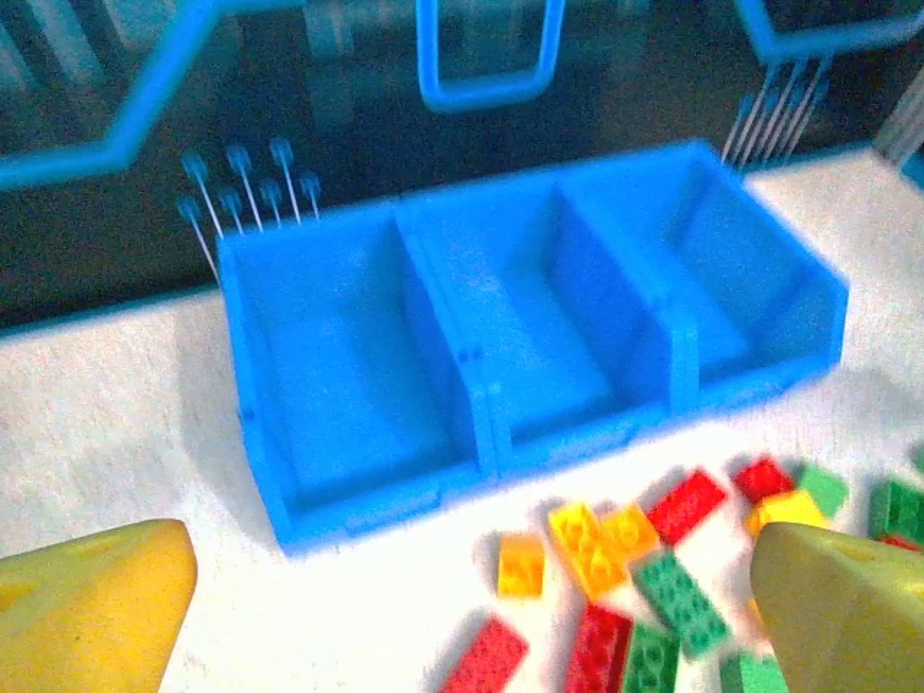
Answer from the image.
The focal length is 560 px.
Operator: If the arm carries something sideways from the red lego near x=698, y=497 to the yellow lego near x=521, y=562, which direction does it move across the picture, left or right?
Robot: left
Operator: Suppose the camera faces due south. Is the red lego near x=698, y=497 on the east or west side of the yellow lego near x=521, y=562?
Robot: west
